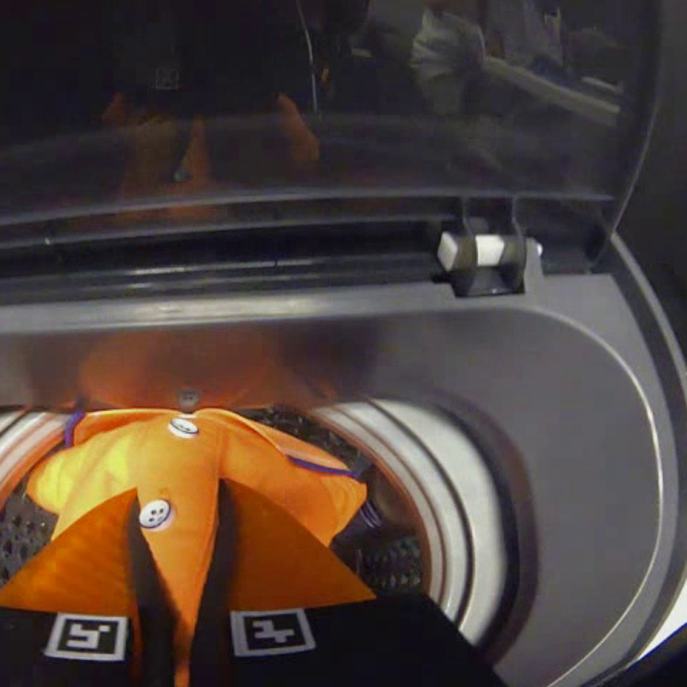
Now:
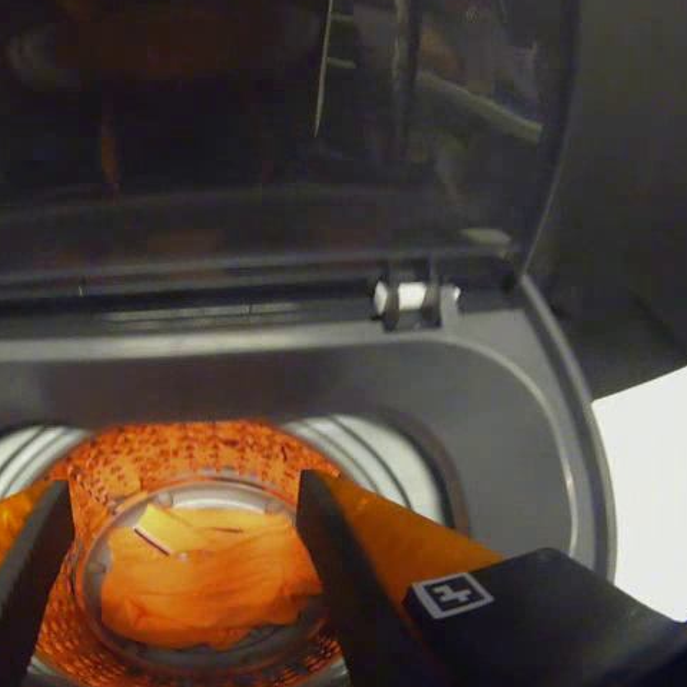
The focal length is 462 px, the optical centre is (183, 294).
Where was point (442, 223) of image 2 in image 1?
[517, 162]
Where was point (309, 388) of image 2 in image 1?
[350, 367]
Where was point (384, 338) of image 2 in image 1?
[450, 304]
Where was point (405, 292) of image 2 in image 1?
[481, 245]
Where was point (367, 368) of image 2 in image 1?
[423, 343]
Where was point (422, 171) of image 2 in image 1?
[496, 86]
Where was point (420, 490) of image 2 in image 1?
[477, 494]
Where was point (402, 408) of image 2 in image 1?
[464, 394]
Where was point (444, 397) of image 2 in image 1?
[515, 381]
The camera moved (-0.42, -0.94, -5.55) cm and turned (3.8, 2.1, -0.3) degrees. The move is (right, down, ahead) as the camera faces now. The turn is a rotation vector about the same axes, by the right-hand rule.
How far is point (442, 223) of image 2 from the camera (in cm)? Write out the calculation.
In image 1: (517, 162)
Lens distortion: too large to triangulate
Depth by eye ≈ 19.1 cm
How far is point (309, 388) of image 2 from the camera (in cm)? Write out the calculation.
In image 1: (350, 367)
Lens distortion: too large to triangulate
Depth by eye ≈ 22.7 cm
